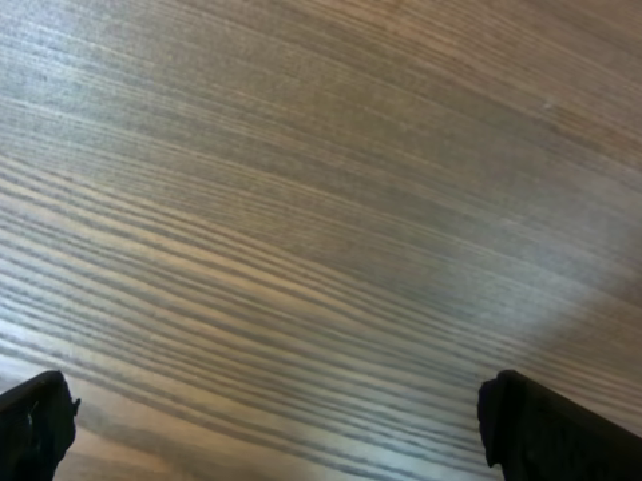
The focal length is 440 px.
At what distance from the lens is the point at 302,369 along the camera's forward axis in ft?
0.837

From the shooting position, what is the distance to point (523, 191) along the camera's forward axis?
0.866ft

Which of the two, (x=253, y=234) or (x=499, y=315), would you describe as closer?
(x=253, y=234)

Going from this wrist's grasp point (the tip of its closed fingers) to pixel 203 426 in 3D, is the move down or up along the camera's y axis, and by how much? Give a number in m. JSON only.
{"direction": "down", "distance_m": 0.076}

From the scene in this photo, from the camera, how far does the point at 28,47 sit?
7.76 inches

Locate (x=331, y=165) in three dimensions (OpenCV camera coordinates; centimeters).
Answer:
(0.5, -4.1, 23.8)

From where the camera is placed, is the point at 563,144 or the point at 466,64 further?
the point at 563,144

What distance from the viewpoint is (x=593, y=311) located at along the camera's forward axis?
0.947ft

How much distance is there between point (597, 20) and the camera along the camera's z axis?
25.5 centimetres

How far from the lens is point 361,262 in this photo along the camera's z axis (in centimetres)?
25.1

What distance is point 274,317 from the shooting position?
246 millimetres

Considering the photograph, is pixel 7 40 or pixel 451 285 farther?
pixel 451 285

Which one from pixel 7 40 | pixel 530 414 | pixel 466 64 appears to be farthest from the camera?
pixel 466 64

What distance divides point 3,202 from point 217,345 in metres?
0.134

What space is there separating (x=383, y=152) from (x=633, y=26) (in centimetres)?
16.1

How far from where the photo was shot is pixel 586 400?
0.300m

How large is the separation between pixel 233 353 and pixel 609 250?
0.783 ft

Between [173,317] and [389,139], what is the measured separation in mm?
154

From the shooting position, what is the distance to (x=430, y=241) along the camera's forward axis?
25.7cm

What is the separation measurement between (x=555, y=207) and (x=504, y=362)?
0.329ft

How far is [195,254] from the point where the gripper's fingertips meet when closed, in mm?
151

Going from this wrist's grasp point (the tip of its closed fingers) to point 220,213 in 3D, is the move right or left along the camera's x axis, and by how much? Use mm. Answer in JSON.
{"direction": "left", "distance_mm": 45}

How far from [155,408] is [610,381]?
0.292m

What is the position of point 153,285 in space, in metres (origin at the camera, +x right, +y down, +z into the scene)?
(-0.091, 0.024, 0.229)

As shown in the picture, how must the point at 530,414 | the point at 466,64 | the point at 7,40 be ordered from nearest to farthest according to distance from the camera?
the point at 530,414, the point at 7,40, the point at 466,64

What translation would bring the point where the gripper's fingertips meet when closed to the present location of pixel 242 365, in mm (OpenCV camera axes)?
(-36, 38, 152)

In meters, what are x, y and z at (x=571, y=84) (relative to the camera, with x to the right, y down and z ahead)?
(0.142, -0.089, 0.259)
